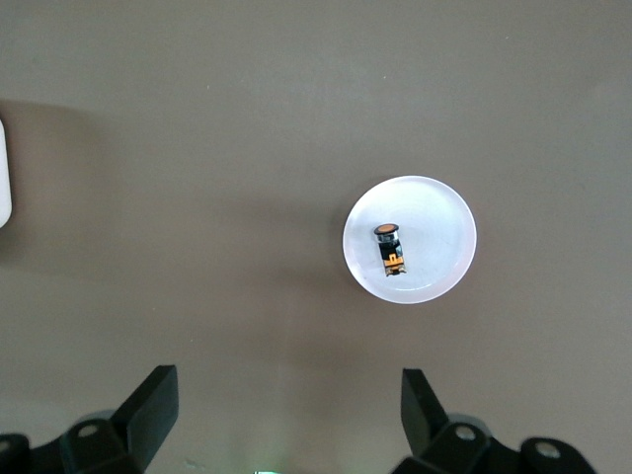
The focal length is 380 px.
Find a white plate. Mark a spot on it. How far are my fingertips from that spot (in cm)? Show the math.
Where the fingertips would meet: pixel (293, 377), depth ≈ 16.4 cm
White plate: pixel (433, 217), depth ≈ 54.1 cm
Forward = object depth − fingertip depth = 54.1 − 16.4 = 37.7 cm
Right of the fingertips ≈ 17.3 cm
Down from the fingertips ≈ -8.9 cm
Total distance = √(forward² + right² + down²) = √(37.7² + 17.3² + (-8.9)²) = 42.4 cm
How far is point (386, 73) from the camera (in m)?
0.51
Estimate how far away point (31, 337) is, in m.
0.64
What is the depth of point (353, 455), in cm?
65.2
